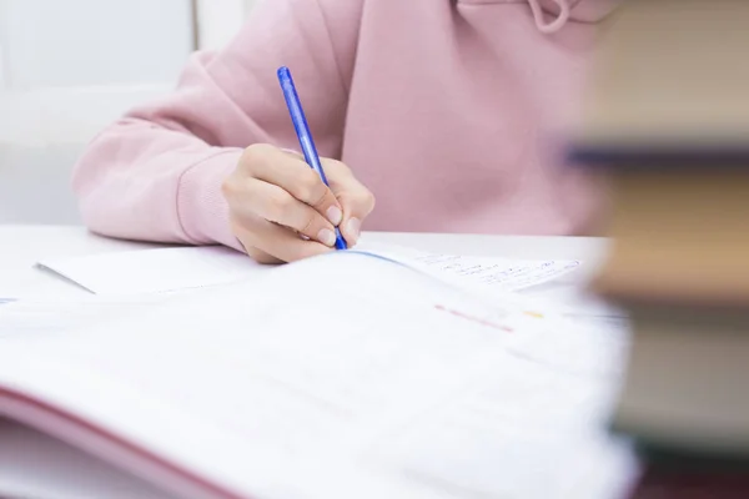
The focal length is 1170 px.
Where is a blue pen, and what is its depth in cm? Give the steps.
Position in the image: (305, 134)
Opposite edges: (281, 67), (343, 248)
Span in pixels = sqrt((343 - 281)^2 + (248 - 67)^2) = 191 px
Real span: about 13.2 cm
Depth = focal length * real span / span in pixels = 1170 * 13.2 / 191 = 80.9 cm
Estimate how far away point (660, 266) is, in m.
0.419
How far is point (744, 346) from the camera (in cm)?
42.0
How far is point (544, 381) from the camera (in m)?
0.510
